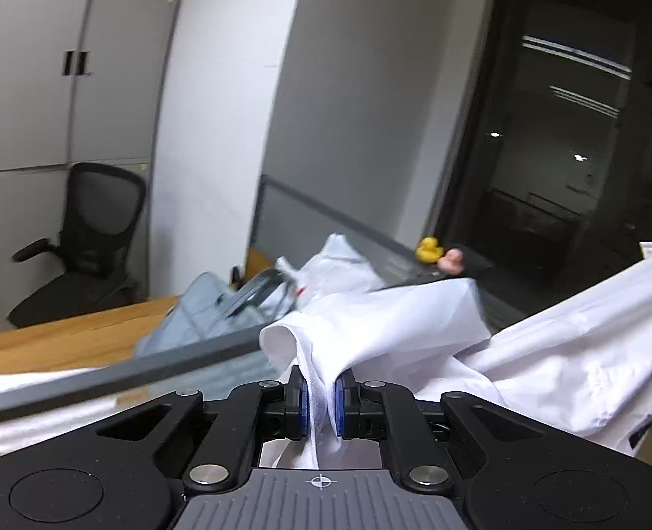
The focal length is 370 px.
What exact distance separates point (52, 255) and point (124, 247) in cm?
42.1

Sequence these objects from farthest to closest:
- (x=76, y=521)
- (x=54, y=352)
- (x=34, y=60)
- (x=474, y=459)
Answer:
(x=34, y=60), (x=54, y=352), (x=474, y=459), (x=76, y=521)

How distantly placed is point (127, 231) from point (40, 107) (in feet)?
2.26

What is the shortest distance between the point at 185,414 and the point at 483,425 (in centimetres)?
7.0

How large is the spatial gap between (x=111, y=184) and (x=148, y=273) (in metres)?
0.54

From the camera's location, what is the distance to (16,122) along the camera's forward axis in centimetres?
106.4

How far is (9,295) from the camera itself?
1282 mm

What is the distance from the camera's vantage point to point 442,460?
0.06 metres

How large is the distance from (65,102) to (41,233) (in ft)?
1.94

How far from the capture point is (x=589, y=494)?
45 mm

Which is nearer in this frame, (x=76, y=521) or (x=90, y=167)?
(x=76, y=521)

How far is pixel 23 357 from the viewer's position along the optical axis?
2.002 feet

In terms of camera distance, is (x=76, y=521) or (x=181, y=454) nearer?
(x=76, y=521)

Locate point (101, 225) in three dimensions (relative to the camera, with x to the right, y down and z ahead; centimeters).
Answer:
(-97.1, -17.6, 142.3)

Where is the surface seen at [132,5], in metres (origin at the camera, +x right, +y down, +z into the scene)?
(-0.836, -1.137, 1.186)

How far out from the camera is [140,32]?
1285mm

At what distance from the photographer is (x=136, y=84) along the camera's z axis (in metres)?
1.40

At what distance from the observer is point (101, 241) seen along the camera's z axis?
1437 mm

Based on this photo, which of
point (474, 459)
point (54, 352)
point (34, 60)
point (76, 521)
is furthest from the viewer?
point (34, 60)

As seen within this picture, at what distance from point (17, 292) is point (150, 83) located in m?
1.15

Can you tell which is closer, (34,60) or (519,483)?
(519,483)

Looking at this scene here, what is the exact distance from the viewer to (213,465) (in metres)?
0.06

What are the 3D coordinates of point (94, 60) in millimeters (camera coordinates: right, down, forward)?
(-976, -875, 1197)
